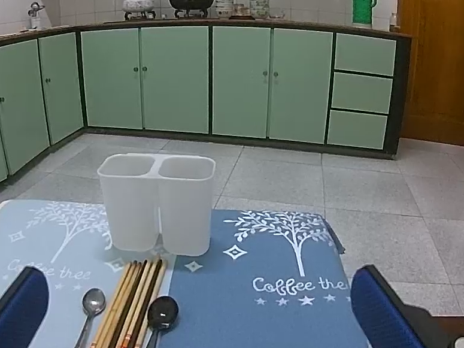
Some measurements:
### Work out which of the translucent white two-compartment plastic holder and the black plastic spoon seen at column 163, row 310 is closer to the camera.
The black plastic spoon is nearer.

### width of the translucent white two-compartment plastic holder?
14.3 cm wide.

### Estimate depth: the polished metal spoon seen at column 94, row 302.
Maybe 40.5 cm.

